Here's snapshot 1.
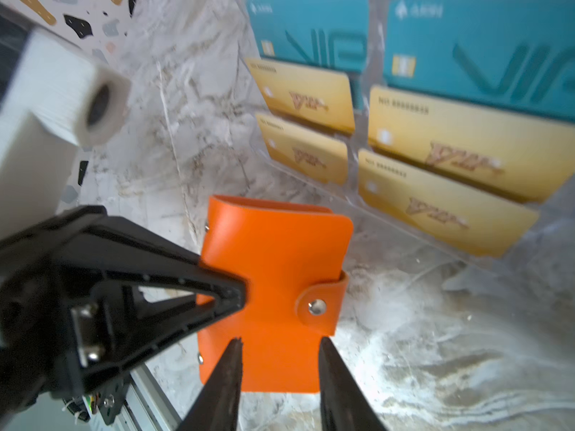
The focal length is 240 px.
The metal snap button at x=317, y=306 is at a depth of five inches.
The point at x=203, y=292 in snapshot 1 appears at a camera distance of five inches.
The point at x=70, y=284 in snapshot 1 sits four inches from the camera.
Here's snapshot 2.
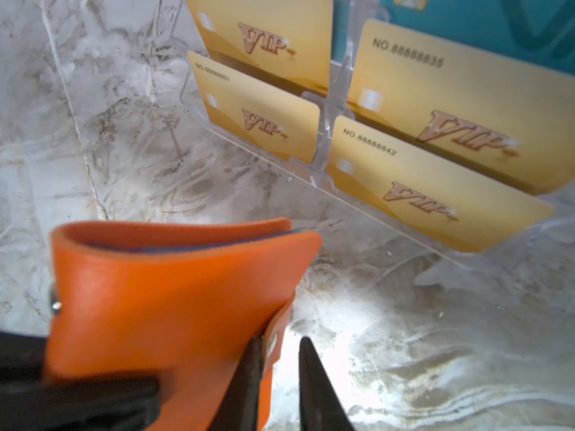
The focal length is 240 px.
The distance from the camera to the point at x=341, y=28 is four inches.
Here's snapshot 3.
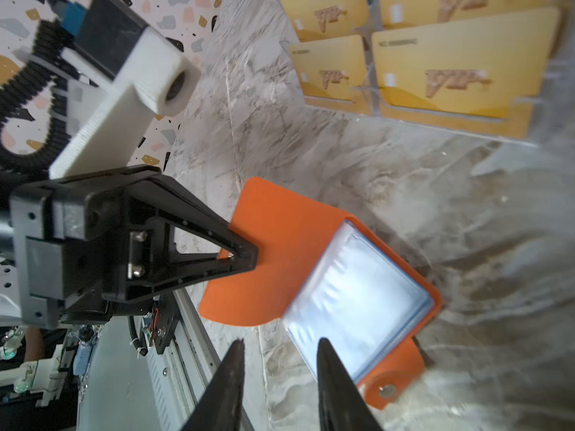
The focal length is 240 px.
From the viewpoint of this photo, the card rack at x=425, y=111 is six inches away.
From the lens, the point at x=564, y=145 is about five inches away.
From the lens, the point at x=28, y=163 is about five inches away.
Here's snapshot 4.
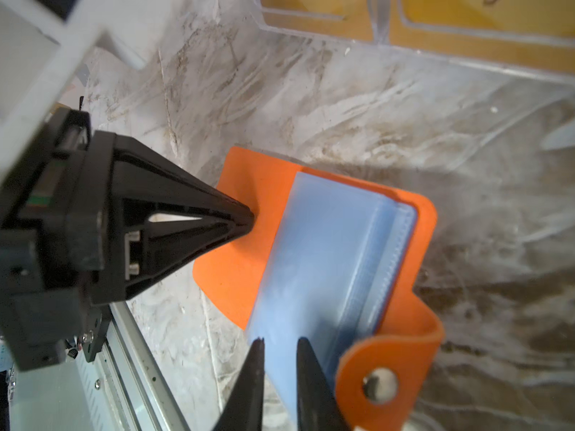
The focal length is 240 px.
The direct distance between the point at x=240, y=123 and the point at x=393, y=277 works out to six inches.
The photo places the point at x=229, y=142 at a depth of seven inches.
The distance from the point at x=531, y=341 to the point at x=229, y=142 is seven inches.
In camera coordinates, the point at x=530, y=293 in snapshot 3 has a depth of five inches.
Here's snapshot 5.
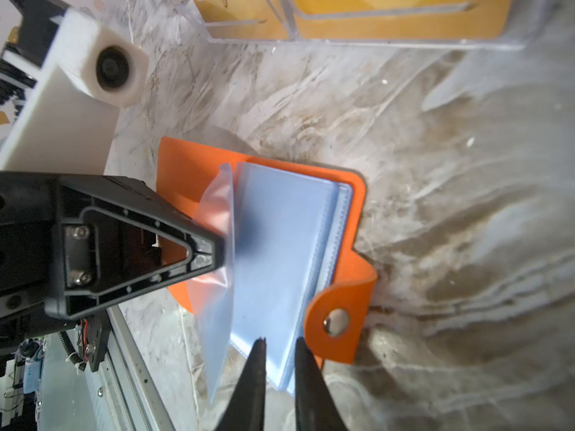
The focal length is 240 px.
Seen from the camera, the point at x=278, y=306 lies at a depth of five inches.
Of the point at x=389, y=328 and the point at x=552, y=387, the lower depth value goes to the point at x=552, y=387.
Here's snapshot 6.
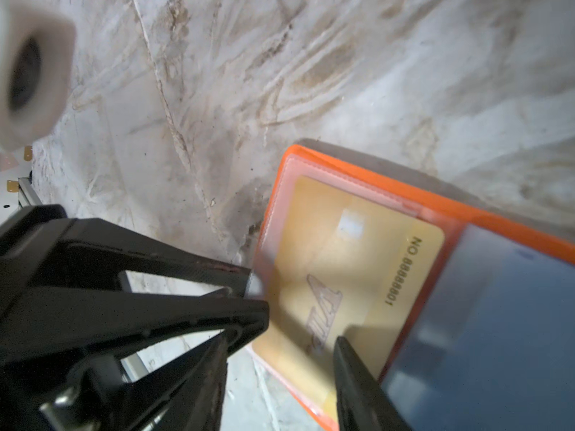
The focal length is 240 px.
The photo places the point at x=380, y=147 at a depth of four inches.
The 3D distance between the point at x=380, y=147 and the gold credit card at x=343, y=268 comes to two inches.
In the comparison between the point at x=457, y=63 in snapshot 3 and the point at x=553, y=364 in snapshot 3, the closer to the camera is the point at x=553, y=364 in snapshot 3.
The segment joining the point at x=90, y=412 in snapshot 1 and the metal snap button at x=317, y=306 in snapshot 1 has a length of eighteen inches.
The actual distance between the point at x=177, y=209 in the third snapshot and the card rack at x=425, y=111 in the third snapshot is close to six inches.
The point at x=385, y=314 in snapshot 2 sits six inches from the camera.
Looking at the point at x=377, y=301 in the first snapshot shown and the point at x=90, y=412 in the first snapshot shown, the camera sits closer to the point at x=377, y=301 in the first snapshot shown.
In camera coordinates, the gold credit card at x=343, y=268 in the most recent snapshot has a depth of four inches.
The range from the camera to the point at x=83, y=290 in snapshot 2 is two inches.
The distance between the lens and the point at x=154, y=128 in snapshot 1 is fourteen inches.
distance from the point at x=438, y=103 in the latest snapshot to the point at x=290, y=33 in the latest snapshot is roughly three inches
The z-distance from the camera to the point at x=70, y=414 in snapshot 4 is thirteen inches.
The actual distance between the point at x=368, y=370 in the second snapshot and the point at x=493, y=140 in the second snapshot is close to five inches.
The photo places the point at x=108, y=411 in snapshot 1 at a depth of thirteen inches.
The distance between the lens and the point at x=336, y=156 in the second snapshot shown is five inches.
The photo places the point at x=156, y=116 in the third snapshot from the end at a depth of ten inches.
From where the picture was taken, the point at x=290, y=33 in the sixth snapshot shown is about four inches away.
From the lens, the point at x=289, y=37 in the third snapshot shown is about twelve inches away.
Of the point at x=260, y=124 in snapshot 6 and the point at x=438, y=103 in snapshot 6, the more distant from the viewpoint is the point at x=260, y=124 in snapshot 6.
